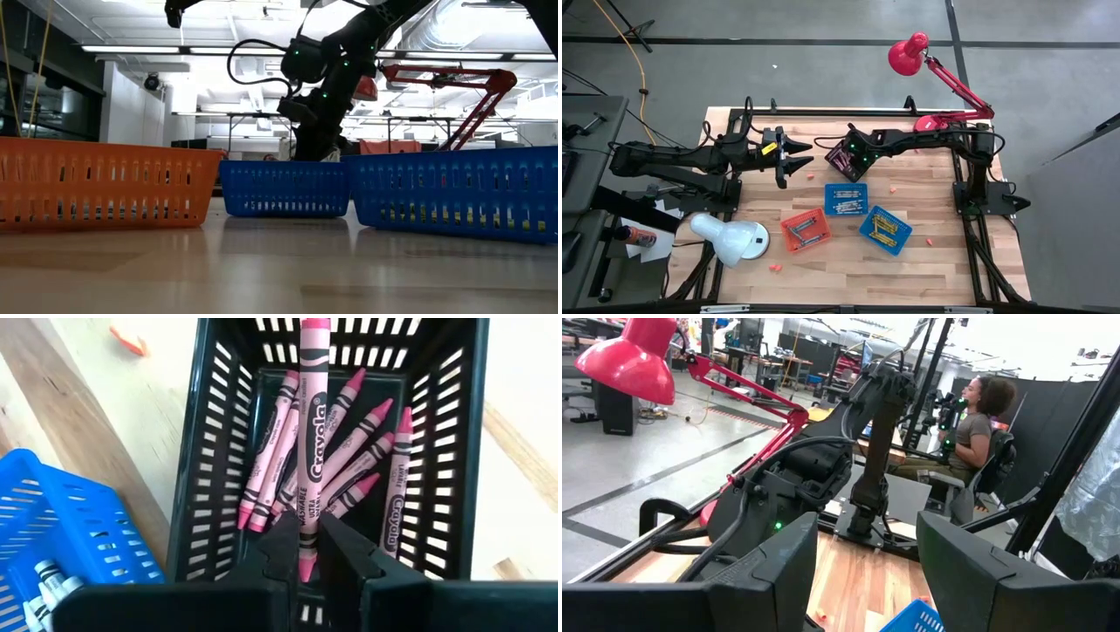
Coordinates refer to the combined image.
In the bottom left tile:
Operator: Operator question: is the black basket seen at <199, 470> on the right of the gripper? (yes/no)
Robot: No.
Operator: How far am I from the pink crayon seen at <311, 449>, measured at the fingertips? Measure in cm. A rough figure will do.
Robot: About 3 centimeters.
Operator: Give the along-axis distance from the fingertip plane to the black basket seen at <199, 470>. Measure in cm. A rough figure will do.
Robot: About 2 centimeters.
